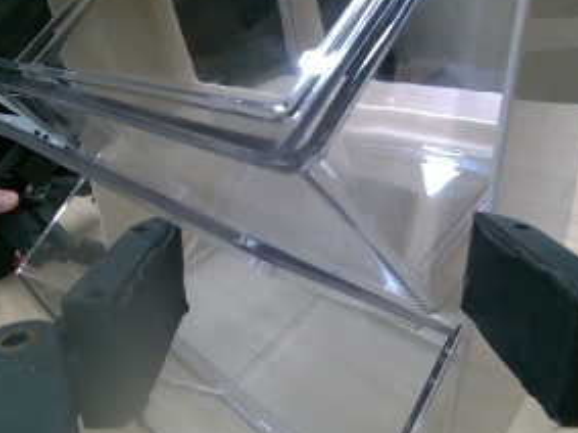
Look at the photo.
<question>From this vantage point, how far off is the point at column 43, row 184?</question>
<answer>roughly 374 millimeters</answer>
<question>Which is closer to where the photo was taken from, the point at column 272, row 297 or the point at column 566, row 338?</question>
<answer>the point at column 566, row 338</answer>
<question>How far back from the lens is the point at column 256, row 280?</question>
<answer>roughly 345 millimeters</answer>
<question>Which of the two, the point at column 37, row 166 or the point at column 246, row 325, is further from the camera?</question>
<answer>the point at column 37, row 166</answer>
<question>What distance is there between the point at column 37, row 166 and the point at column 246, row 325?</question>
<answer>roughly 224 millimeters</answer>
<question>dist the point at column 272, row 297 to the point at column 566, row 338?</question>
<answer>roughly 265 millimeters</answer>
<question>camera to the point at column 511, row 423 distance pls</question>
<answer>roughly 223 millimeters</answer>
